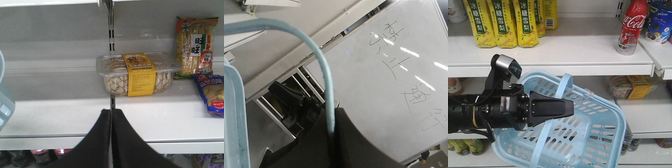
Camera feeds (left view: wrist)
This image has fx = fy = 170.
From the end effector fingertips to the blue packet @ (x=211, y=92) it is 42.2 centimetres.
